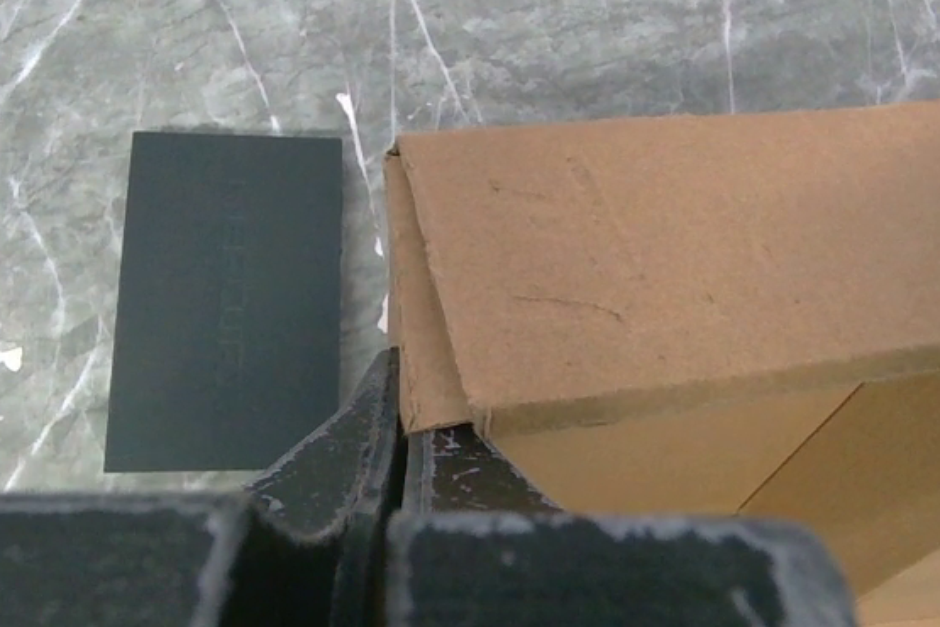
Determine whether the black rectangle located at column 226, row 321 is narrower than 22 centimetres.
yes
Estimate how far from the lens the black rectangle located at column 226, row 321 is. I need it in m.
0.33 metres
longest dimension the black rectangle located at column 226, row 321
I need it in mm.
155 millimetres
